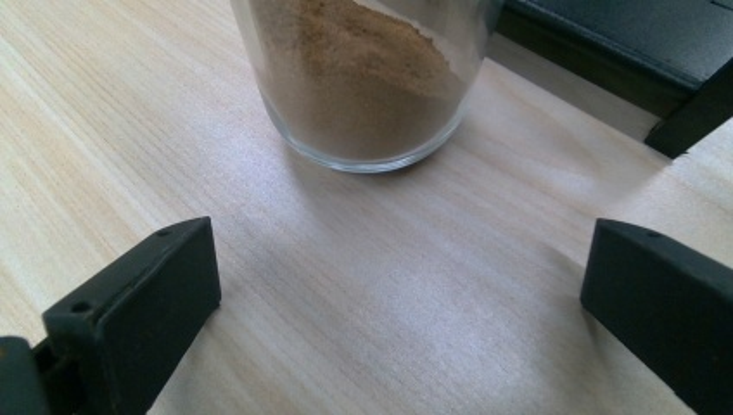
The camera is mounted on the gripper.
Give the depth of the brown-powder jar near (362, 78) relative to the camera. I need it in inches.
Estimated at 4.2 in.
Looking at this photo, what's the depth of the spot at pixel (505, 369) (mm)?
It's roughly 118 mm from the lens.
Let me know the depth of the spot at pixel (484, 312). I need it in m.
I'd estimate 0.127 m.
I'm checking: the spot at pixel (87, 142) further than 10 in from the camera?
Nope
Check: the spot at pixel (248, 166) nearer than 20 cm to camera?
Yep
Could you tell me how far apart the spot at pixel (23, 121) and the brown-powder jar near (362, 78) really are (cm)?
roughly 15.4 cm
